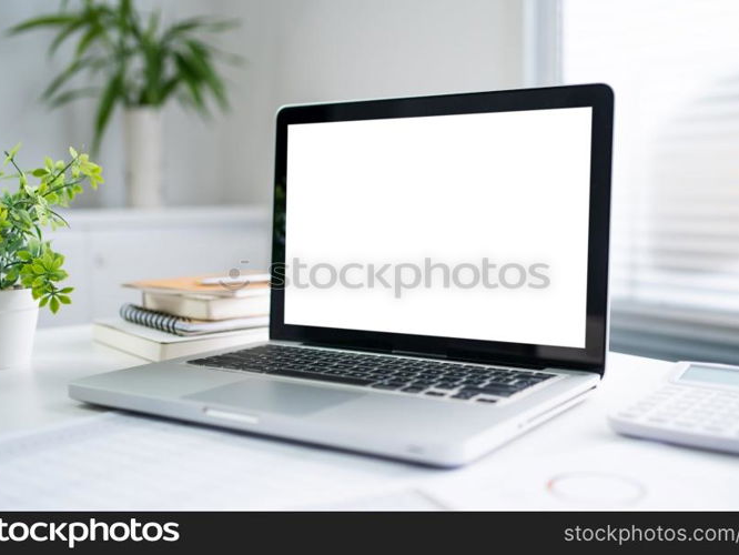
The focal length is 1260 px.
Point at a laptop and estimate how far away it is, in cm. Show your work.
Position in the image: (415, 280)
Endpoints: (100, 404), (610, 147)
Size in pixels = sqrt((610 - 100)^2 + (404 - 147)^2) = 571 px
Real size ≈ 45.6 cm
Distance from the camera = focal length * real size / size in pixels = 1260 * 45.6 / 571 = 100.6 cm
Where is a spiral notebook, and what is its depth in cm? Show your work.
Position in the image: (185, 322)
Endpoints: (120, 315), (265, 325)
Size in pixels = sqrt((265 - 120)^2 + (325 - 315)^2) = 145 px
Real size ≈ 13.7 cm
Distance from the camera = focal length * real size / size in pixels = 1260 * 13.7 / 145 = 119.0 cm
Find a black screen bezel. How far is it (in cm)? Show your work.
Position in the image: (453, 344)
Endpoints: (273, 224), (606, 228)
Size in pixels = sqrt((606 - 273)^2 + (228 - 224)^2) = 333 px
Real size ≈ 26.4 cm
Distance from the camera = focal length * real size / size in pixels = 1260 * 26.4 / 333 = 99.9 cm
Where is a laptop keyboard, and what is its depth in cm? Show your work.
Position in the image: (381, 372)
Endpoints: (191, 362), (554, 375)
Size in pixels = sqrt((554 - 191)^2 + (375 - 362)^2) = 363 px
Real size ≈ 28.0 cm
Distance from the camera = focal length * real size / size in pixels = 1260 * 28.0 / 363 = 97.2 cm
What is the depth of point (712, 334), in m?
1.77
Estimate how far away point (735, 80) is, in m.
1.70
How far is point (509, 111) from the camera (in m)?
1.01
